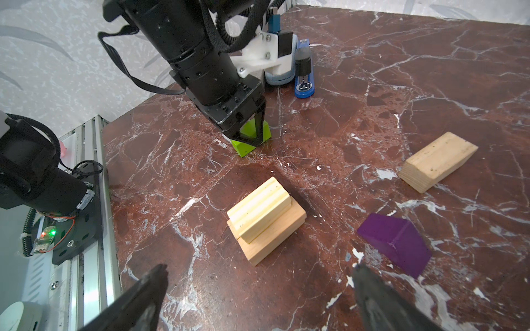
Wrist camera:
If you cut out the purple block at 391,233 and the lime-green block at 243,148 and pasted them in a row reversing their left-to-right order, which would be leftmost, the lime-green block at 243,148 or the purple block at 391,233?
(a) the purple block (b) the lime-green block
(a)

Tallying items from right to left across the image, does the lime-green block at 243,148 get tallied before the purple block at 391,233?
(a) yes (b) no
(b)

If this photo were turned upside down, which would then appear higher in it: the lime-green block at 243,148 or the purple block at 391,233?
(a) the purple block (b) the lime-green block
(a)

